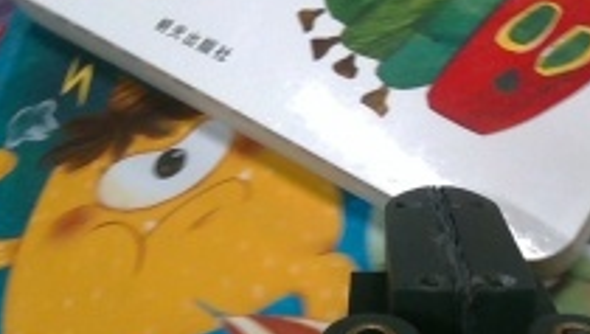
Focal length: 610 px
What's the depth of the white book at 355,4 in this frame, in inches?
Around 5.0 inches

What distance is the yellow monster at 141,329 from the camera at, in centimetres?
Around 12.7 centimetres

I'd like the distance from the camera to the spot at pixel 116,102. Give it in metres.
Around 0.170 metres

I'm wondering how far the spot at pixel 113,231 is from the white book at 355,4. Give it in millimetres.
Around 74 millimetres

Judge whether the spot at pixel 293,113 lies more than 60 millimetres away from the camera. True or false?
True

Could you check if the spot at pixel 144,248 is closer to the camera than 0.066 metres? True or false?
False

